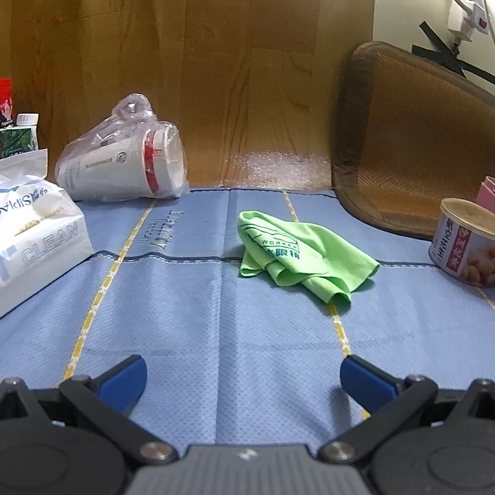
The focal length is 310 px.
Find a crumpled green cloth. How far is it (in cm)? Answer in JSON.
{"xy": [299, 258], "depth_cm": 21.4}
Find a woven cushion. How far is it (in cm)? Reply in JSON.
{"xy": [419, 146], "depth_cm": 37.9}
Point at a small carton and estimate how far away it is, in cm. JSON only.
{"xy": [19, 140], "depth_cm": 25.0}
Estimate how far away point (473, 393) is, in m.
0.074
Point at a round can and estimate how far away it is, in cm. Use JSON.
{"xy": [471, 244], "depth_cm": 21.4}
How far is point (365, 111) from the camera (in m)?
0.365
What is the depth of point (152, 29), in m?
0.288
